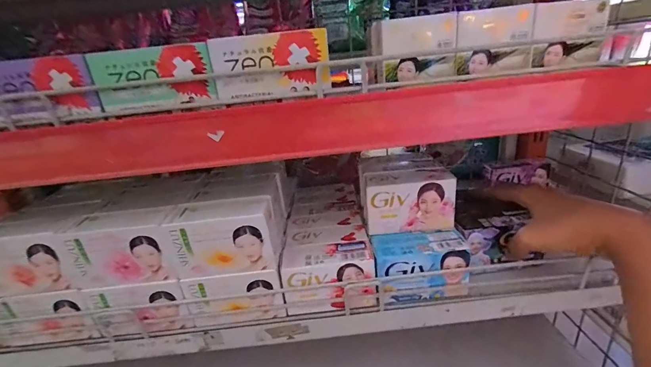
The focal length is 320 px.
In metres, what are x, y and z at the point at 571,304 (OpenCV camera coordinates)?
(0.255, 0.125, 0.327)

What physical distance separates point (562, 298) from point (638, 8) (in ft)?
1.115

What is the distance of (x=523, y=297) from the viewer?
12.84 inches

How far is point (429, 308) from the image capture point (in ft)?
1.076

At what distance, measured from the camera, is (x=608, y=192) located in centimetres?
43.6

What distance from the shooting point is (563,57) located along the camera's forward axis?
0.866ft

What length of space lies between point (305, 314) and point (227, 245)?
0.110 metres

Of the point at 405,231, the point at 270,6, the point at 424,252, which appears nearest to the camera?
the point at 424,252

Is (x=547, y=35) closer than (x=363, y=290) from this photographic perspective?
Yes

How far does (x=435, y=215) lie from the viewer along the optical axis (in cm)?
33.1

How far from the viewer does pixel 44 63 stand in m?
0.231

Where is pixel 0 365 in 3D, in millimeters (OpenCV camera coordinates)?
(-326, 182, 317)

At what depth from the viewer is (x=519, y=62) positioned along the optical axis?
0.264m

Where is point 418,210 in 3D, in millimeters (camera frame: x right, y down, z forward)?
(98, 28, 331)

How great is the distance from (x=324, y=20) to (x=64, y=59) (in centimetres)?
58.9

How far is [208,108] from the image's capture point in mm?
248

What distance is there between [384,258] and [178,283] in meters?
0.199

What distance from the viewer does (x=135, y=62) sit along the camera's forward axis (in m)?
0.234

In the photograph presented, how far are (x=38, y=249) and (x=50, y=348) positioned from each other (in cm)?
11.9

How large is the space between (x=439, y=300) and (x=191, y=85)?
306 millimetres

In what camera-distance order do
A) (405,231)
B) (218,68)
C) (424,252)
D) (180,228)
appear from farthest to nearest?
(405,231) > (424,252) > (180,228) > (218,68)

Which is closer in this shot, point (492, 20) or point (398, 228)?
point (492, 20)

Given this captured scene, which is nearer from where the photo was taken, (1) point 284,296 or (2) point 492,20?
(2) point 492,20
